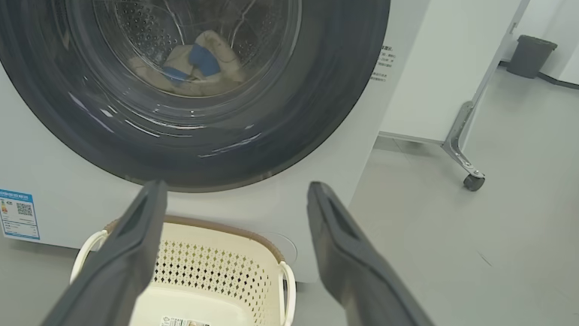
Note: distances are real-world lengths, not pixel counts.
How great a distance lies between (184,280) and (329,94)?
0.405 metres

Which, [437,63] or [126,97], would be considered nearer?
[126,97]

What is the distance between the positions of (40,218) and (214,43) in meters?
0.413

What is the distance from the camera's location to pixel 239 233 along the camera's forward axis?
1.948 ft

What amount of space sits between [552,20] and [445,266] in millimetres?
3159

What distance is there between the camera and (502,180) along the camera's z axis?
4.402 feet

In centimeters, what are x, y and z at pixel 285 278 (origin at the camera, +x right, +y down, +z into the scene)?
(-0.7, 16.4, 53.4)

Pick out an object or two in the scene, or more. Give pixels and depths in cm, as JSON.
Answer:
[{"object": "cream basket", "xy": [176, 260], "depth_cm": 60.8}, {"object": "white washing machine", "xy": [3, 132], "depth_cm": 47.5}, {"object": "dark bin", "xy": [529, 55], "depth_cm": 316.6}]

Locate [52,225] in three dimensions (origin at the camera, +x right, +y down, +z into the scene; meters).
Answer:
(-0.403, 0.110, 0.575)

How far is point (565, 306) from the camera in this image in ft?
2.841

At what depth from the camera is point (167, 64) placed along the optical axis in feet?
1.856

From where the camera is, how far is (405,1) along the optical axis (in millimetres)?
437

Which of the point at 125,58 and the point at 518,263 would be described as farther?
the point at 518,263

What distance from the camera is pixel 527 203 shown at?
124.2 cm

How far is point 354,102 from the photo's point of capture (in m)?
0.456

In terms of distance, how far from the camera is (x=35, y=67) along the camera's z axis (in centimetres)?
40.5

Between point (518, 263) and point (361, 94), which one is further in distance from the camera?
point (518, 263)

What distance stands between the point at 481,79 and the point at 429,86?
0.549 ft
